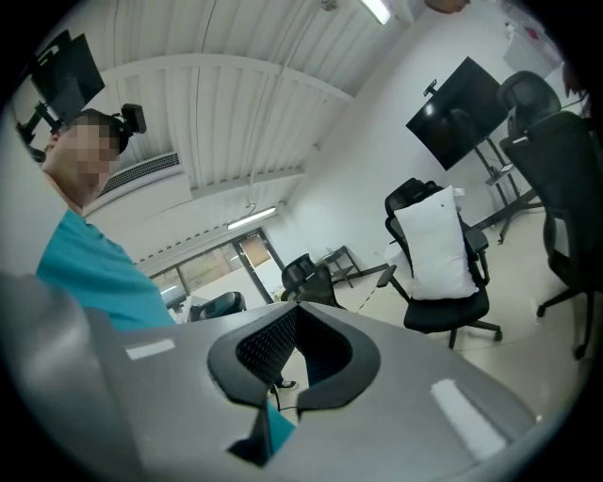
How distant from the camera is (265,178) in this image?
2.53 metres

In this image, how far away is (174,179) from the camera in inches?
47.15

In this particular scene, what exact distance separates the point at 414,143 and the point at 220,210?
139.45 inches

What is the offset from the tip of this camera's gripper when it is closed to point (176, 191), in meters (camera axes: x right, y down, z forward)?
(-1.510, -0.611, 1.244)

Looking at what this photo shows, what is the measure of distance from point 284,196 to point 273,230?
1.02m

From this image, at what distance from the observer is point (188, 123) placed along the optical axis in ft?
3.29

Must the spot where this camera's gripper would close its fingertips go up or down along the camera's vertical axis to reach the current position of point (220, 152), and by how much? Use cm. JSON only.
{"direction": "up", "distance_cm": 119.7}

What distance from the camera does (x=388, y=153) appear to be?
1.71 metres

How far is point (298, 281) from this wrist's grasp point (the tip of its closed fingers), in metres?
0.93

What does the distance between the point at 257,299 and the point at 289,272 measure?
2932 mm

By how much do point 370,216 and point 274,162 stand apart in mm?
2008

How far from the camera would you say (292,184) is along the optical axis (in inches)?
137.77

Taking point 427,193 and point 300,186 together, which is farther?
point 300,186

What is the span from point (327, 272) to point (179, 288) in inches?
144.25

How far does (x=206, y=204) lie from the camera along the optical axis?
2.33 metres

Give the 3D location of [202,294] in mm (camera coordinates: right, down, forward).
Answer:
(-2435, 1387, 2925)

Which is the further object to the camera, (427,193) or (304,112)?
(304,112)

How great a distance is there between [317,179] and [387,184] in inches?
57.01

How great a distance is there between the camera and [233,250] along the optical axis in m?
3.64

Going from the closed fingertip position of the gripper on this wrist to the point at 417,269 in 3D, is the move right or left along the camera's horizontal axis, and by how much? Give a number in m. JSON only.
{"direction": "right", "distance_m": 0.687}

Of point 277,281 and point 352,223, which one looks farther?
point 277,281

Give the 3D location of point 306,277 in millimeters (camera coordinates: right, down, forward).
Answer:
(36, 294, 1029)

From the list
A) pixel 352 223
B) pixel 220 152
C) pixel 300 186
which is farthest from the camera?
pixel 300 186

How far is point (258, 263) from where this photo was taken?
3804 mm

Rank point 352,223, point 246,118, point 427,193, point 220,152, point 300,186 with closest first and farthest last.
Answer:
point 427,193 → point 246,118 → point 220,152 → point 352,223 → point 300,186

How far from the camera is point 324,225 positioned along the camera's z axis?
3.29 m

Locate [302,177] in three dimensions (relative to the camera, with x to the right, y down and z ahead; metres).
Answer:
(0.025, -1.405, 3.174)
